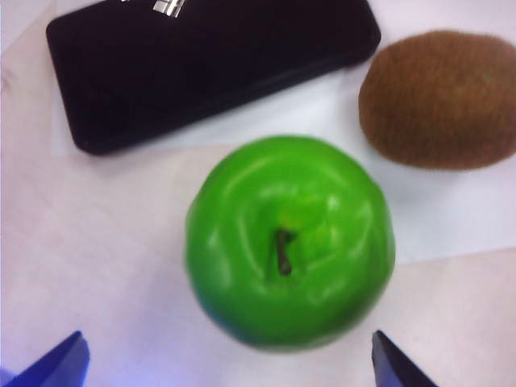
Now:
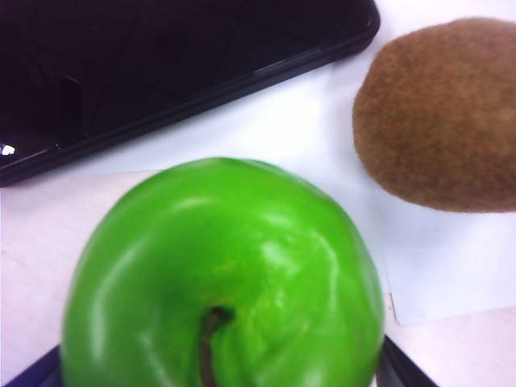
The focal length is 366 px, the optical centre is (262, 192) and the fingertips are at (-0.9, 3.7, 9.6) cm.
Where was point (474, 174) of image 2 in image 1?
[438, 132]
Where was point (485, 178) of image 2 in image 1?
[446, 134]
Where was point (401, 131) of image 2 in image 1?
[390, 104]
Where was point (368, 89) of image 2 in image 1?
[368, 79]
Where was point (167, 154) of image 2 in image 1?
[219, 135]
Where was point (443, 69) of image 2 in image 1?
[418, 62]
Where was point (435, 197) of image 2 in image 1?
[415, 153]
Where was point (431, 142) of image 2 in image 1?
[410, 110]
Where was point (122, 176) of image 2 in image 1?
[186, 150]
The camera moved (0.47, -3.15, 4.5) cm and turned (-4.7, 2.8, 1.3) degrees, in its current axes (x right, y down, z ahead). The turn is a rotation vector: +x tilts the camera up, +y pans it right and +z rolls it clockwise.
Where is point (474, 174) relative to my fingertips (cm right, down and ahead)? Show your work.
Match in image 1: (438, 132)
Lens distortion: small
Without the rotation = (438, 132) rotated by (4.7, -2.8, -1.3) degrees = (418, 99)
Parallax in y = 99 - 174 = -75 px
Pixels from centre = 99 - 192 = -93 px
Depth = (focal length * move down - pixels from centre * move ahead) / parallax = (366 * (-3.15) - (-93) * 4.5) / (-75) = (-1152.9 - (-418.5)) / (-75) = -734.4 / (-75) = 9.8 cm
Right of the camera = (x - centre x) * depth / focal length = (474 - 262) * 9.8 / 366 = 5.7 cm
Down from the camera = (y - centre y) * depth / focal length = (174 - 192) * 9.8 / 366 = -0.5 cm
From the fingertips = (right, down, depth) - fingertips = (5.7, -0.5, 9.8) - (-0.9, 3.7, 9.6) = (6.6, -4.2, 0.2) cm
Between the fingers? no
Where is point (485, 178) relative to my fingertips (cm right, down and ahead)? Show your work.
Match in image 1: (446, 134)
Lens distortion: small
Without the rotation = (446, 134) rotated by (4.7, -2.8, -1.3) degrees = (425, 100)
Parallax in y = 100 - 178 = -78 px
Pixels from centre = 100 - 192 = -92 px
Depth = (focal length * move down - pixels from centre * move ahead) / parallax = (366 * (-3.15) - (-92) * 4.5) / (-78) = (-1152.9 - (-414)) / (-78) = -738.9 / (-78) = 9.5 cm
Right of the camera = (x - centre x) * depth / focal length = (485 - 262) * 9.5 / 366 = 5.8 cm
Down from the camera = (y - centre y) * depth / focal length = (178 - 192) * 9.5 / 366 = -0.4 cm
From the fingertips = (right, down, depth) - fingertips = (5.8, -0.4, 9.5) - (-0.9, 3.7, 9.6) = (6.7, -4.1, -0.1) cm
Between the fingers? no
